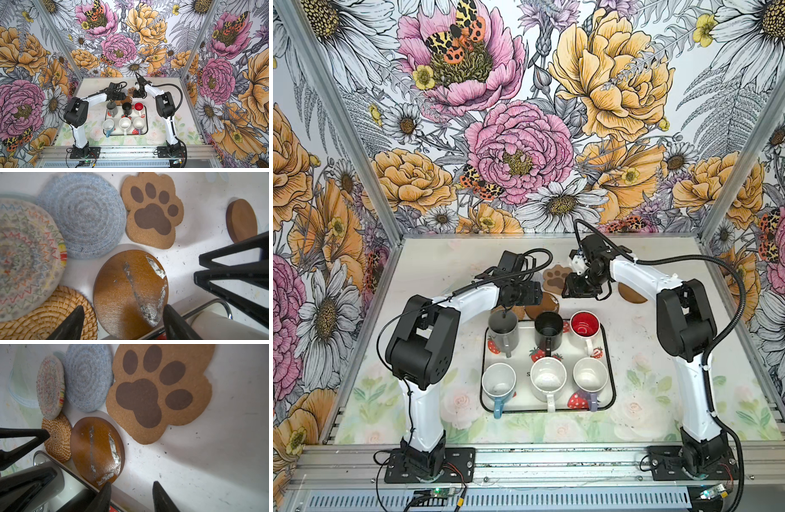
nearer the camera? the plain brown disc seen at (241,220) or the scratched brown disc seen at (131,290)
The scratched brown disc
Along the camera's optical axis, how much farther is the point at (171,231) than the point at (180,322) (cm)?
10.5 cm
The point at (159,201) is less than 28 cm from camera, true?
Yes
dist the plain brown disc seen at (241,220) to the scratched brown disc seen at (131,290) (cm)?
30.6 cm
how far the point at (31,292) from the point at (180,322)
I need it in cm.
13.2 cm
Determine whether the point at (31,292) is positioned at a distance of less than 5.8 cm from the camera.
No
